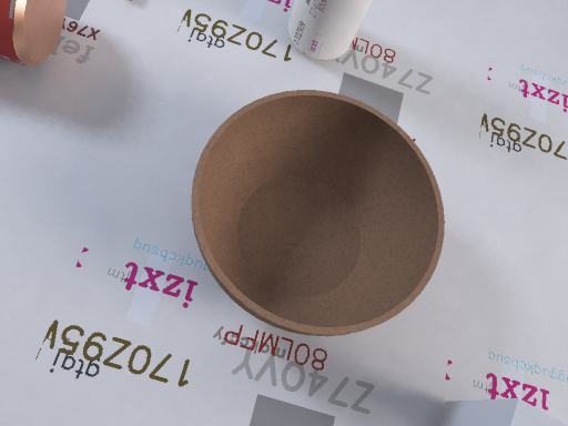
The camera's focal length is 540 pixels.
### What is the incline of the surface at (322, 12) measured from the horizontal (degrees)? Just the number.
90

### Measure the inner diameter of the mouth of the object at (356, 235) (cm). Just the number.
14

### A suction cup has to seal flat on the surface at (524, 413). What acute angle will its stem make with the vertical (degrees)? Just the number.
0

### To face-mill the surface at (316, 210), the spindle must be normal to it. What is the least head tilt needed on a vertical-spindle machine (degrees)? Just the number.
0

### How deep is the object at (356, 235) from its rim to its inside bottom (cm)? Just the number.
6

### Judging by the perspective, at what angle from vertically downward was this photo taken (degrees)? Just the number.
23

